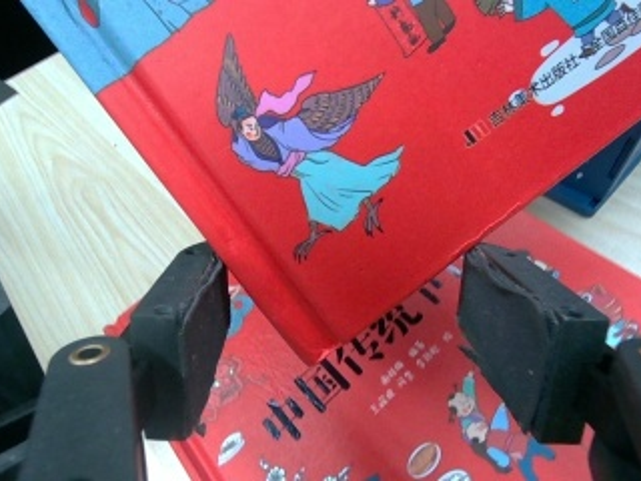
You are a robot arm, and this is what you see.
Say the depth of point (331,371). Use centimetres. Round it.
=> It's about 17 centimetres away.
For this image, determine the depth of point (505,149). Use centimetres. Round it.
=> About 9 centimetres.
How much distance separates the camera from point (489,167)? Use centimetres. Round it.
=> Approximately 9 centimetres.
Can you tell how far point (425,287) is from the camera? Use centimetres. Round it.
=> About 18 centimetres.
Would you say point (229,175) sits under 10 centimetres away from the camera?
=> yes
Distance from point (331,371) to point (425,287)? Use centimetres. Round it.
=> Best guess: 5 centimetres.
